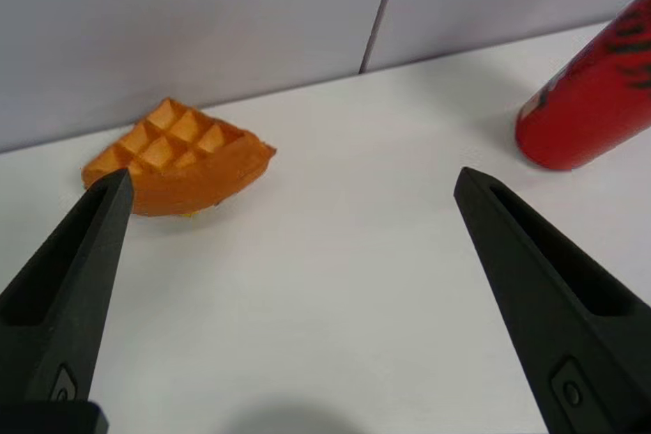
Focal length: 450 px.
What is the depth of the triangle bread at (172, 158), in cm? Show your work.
Physical span ≈ 7.1 cm
Edges: (140, 120), (212, 206)
Span in the image = √((212 - 140)² + (206 - 120)²) = 112 px
Depth = focal length × physical span / span in the image = 450 × 7.1 / 112 = 28.5 cm
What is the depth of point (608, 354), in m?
0.068
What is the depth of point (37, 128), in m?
0.313
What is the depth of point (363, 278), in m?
0.292
